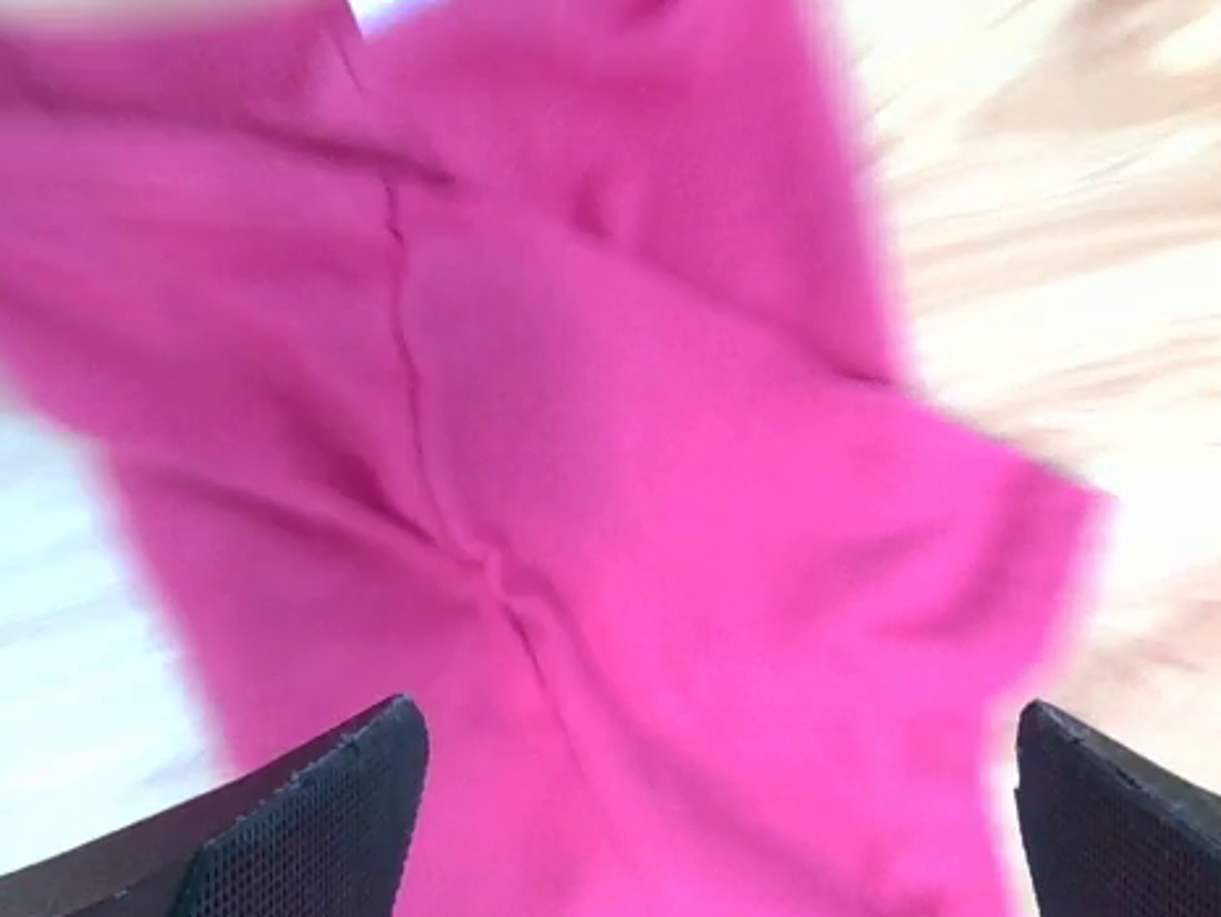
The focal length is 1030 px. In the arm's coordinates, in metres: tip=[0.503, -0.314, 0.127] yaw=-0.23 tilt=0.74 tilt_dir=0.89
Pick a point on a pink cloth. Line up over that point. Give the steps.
Pink cloth: pixel (465, 336)
Spot straight below the gripper: (563, 591)
Gap right in the image ≈ -0.022 m
Gap up in the image ≈ 0.058 m
Image right, in the arm's axes = (cos(yaw), sin(yaw)) = (cos(-0.23), sin(-0.23)) = (0.974, -0.228)
Image up, in the arm's axes = (-sin(yaw), cos(yaw)) = (0.228, 0.974)
Move = gap right * image right + gap up * image up = -0.022 * (0.974, -0.228) + 0.058 * (0.228, 0.974) = (-0.008, 0.062) m
Target = tip + move = (0.503, -0.314) + (-0.008, 0.062) = (0.495, -0.252) m
Length of the move = sqrt((-0.008)^2 + 0.062^2) = 0.063 m
Lined up before the move (within 0.02 m)? 0.063 >= 0.02, so no
